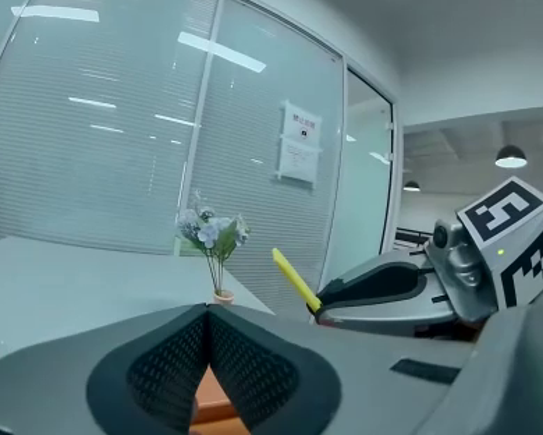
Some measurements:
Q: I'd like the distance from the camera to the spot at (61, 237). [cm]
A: 64.3 centimeters
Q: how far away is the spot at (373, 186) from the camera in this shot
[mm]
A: 2009 millimeters
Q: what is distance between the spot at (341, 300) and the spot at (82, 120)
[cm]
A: 109.9 centimeters
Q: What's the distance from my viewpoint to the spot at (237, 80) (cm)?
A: 103.6 centimeters
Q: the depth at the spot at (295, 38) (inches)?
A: 49.1 inches
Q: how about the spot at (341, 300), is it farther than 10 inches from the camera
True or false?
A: false
